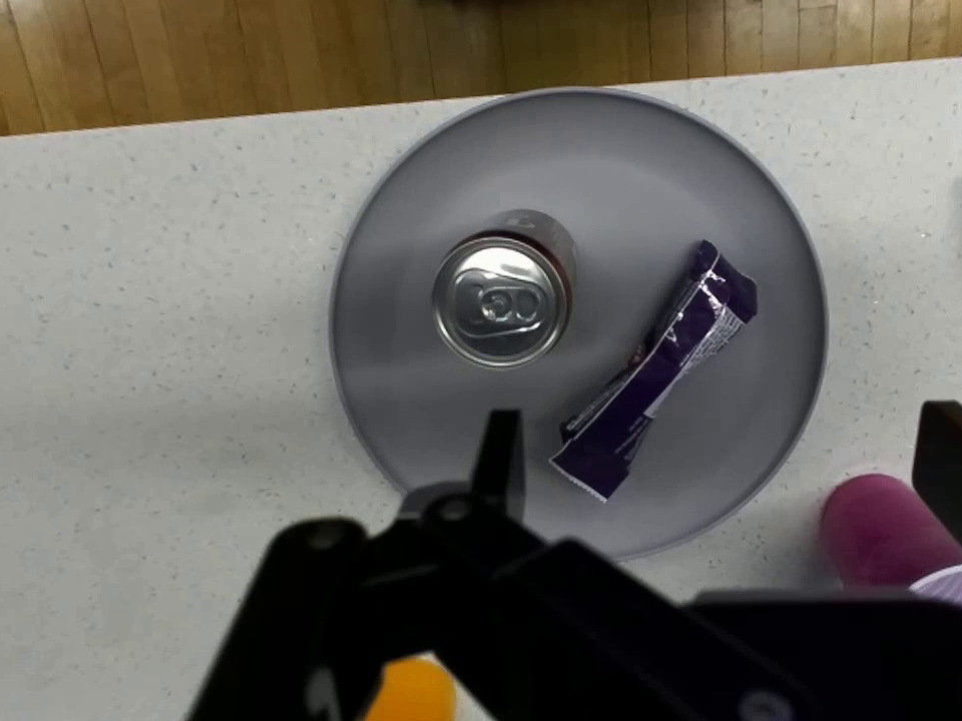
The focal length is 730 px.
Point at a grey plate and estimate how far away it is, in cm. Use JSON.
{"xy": [737, 432], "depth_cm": 41.6}
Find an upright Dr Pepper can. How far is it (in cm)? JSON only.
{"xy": [502, 299], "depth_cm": 29.0}
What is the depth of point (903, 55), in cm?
116.5
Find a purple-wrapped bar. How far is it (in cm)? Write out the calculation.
Location: (655, 370)
Edges: (573, 481), (735, 270)
Apparent size = sqrt((735 - 573)^2 + (481 - 270)^2) = 266 px
Physical size: about 14.2 cm
Distance from the camera = focal length * physical size / apparent size = 730 * 14.2 / 266 = 39.0 cm
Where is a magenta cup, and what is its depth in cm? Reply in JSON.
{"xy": [882, 531], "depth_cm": 37.1}
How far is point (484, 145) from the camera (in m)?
0.37
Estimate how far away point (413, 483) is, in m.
0.42
